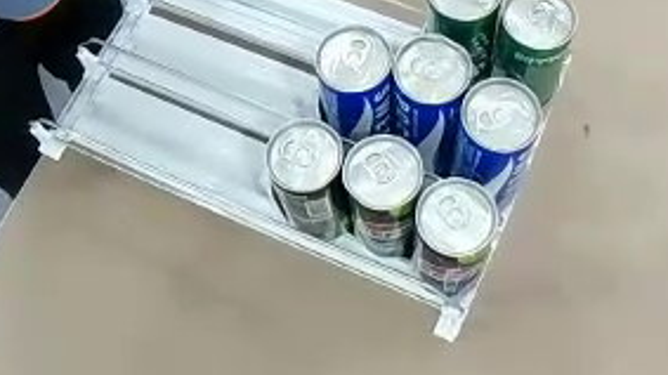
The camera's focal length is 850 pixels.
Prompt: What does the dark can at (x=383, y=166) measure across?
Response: roughly 4.5 cm

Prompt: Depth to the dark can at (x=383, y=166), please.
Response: roughly 53.7 cm

